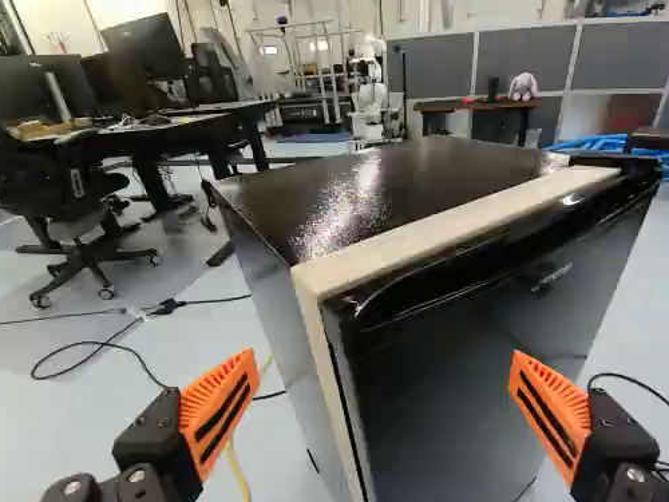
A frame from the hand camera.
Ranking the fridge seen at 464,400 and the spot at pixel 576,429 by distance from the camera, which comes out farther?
the fridge seen at 464,400
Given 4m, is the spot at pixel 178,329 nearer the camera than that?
yes
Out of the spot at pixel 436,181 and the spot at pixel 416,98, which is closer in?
the spot at pixel 436,181
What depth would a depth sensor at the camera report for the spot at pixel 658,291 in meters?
1.29m
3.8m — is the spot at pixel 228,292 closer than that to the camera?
yes
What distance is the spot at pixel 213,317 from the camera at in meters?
1.63m
